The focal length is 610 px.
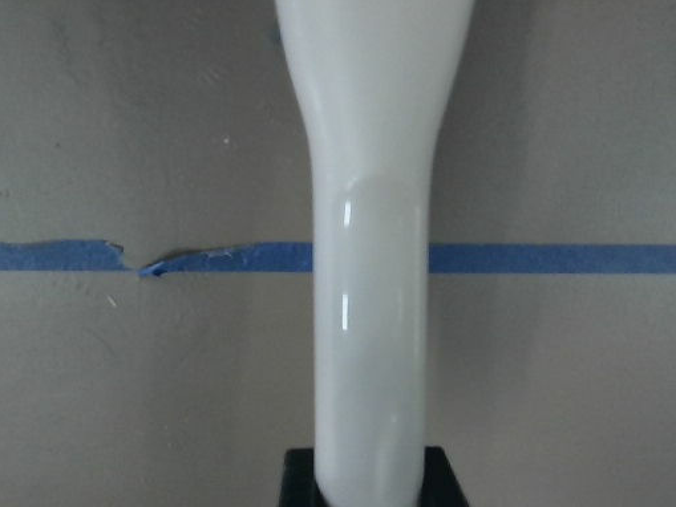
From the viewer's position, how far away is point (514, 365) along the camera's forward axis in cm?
20.5

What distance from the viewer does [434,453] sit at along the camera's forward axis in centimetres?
15.4

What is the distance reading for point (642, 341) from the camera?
206 mm

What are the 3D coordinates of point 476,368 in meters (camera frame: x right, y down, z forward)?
(0.046, 0.038, 0.205)

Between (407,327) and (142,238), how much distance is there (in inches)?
3.62

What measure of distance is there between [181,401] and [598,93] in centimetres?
15.7

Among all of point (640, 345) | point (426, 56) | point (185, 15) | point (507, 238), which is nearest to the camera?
point (426, 56)

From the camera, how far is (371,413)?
12.2 centimetres

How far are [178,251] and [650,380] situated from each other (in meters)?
0.164

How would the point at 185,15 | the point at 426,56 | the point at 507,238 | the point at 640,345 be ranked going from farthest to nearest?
the point at 640,345, the point at 507,238, the point at 185,15, the point at 426,56

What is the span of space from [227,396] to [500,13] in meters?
0.141

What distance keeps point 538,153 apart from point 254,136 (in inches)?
3.15

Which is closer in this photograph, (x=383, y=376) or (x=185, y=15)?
(x=383, y=376)

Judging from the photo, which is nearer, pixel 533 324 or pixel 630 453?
pixel 533 324

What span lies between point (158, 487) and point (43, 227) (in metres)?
0.103

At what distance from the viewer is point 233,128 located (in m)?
0.165

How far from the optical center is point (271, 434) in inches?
8.27

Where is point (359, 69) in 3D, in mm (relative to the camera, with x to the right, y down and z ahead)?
(4, -33, 109)

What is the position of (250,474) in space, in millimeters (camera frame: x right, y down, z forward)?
(-31, 79, 217)

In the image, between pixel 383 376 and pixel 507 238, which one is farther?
pixel 507 238

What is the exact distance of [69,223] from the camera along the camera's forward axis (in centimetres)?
17.3

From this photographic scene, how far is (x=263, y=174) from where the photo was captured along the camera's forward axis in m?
0.171

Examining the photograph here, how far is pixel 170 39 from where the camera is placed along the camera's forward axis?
15.5 cm
